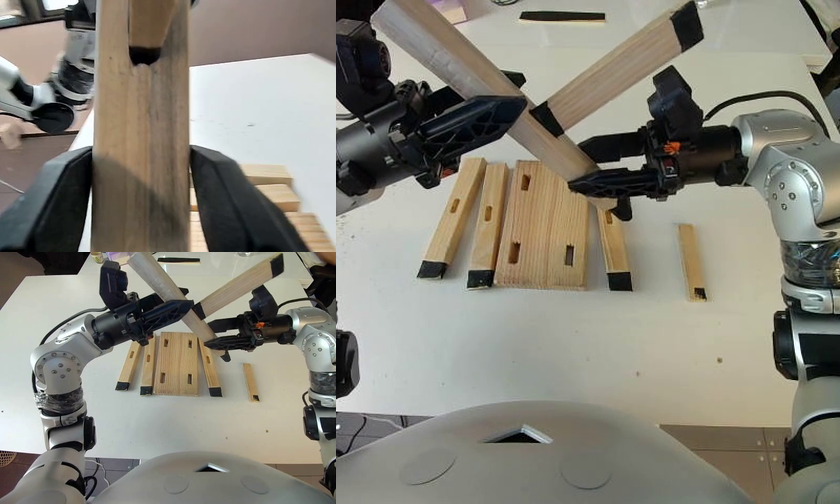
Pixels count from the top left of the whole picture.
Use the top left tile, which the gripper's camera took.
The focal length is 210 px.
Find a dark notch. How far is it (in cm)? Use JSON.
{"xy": [144, 54], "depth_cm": 9.0}
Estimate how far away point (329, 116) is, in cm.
46.0
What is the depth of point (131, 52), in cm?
9.0
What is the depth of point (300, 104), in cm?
52.0
